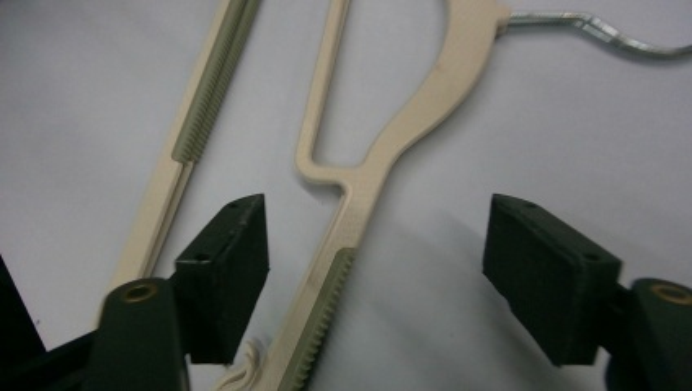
[INFO] depth at the spot at 196,209: 14.1 centimeters
[INFO] dist the spot at 190,178 to the spot at 185,212: 1.5 centimeters
[INFO] depth to the spot at 190,178: 14.7 centimeters
[INFO] 3D dist the spot at 562,206 to the spot at 286,35: 13.8 centimeters
[INFO] depth at the spot at 286,35: 16.9 centimeters
